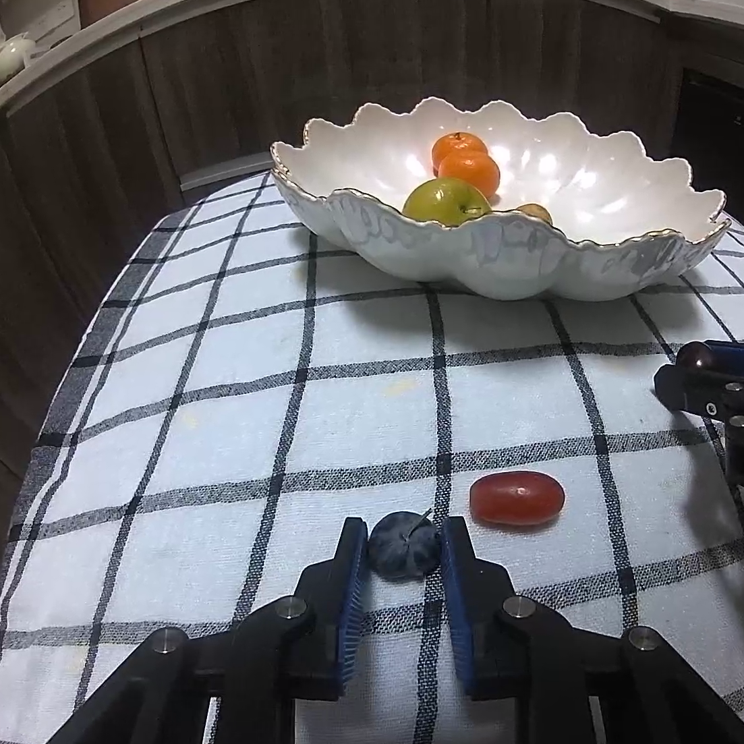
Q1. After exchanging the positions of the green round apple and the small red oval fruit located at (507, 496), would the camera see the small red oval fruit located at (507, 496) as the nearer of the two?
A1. no

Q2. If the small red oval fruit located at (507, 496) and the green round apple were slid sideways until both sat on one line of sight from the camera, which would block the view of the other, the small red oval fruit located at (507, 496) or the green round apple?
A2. the small red oval fruit

